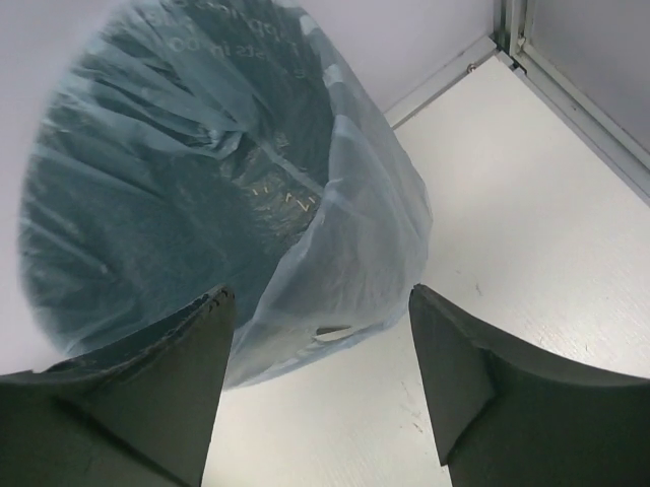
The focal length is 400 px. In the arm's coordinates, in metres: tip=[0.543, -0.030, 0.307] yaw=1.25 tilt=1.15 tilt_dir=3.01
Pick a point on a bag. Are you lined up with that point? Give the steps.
Bag: at (194, 172)
Where the gripper would land if lowered vertically: (379, 308)
Gap right in the image ≈ -0.189 m
Gap up in the image ≈ 0.135 m
Image right, in the arm's axes = (cos(yaw), sin(yaw)) = (cos(1.25), sin(1.25)) = (0.315, 0.949)
Image up, in the arm's axes = (-sin(yaw), cos(yaw)) = (-0.949, 0.315)
Move = gap right · image right + gap up · image up = -0.189 · (0.315, 0.949) + 0.135 · (-0.949, 0.315) = (-0.188, -0.137) m
Goal = tip + move = (0.543, -0.030) + (-0.188, -0.137) = (0.355, -0.167) m
Length of the move = √((-0.188)² + (-0.137)²) = 0.233 m
Lined up (within 0.02 m)? 0.233 ≥ 0.02, so no
